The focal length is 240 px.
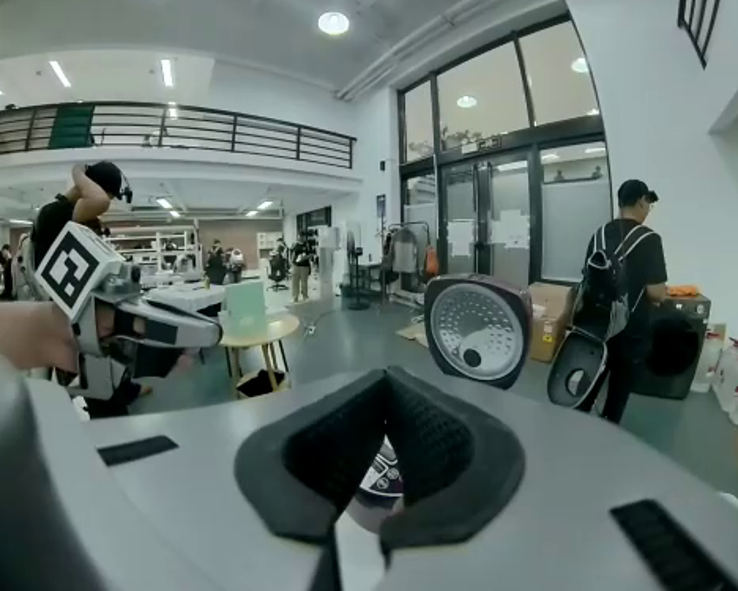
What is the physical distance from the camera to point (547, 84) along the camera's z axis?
1.825 meters

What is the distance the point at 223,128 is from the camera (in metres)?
3.120

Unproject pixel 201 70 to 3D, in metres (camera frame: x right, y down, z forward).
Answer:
(-3.021, -3.625, 2.482)

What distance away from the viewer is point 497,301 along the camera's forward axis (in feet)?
1.441

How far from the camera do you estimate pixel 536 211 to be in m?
2.496

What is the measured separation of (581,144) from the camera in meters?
1.837

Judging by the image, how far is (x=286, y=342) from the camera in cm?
303.0

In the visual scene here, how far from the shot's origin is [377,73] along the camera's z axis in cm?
334.2

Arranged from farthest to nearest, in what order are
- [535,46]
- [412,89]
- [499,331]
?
[412,89], [535,46], [499,331]

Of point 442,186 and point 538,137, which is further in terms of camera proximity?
point 442,186

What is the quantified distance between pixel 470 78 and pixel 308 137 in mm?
3196

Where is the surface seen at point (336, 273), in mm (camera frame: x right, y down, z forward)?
(-751, -499, 5485)

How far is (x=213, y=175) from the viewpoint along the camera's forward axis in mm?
3107

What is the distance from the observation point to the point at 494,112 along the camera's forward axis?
2.551 m

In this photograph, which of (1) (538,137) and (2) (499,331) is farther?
(1) (538,137)

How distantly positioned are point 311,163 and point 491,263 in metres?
3.634

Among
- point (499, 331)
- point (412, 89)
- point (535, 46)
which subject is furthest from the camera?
point (412, 89)

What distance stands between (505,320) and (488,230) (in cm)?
321.3

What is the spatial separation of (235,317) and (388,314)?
2.745m

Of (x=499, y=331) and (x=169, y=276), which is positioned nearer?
(x=499, y=331)

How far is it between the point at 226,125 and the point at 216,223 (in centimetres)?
402.1

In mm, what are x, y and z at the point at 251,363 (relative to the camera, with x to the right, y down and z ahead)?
(-1235, 742, 2435)

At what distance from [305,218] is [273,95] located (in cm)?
346.5
